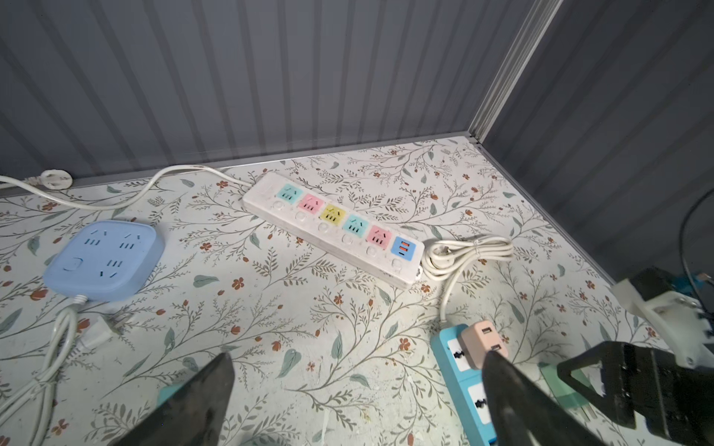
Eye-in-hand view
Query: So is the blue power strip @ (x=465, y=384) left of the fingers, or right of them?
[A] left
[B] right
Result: B
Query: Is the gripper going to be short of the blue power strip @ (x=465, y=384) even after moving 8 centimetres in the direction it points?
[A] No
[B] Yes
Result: B
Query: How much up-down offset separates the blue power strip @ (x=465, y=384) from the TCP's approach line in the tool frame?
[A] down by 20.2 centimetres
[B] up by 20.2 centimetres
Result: A
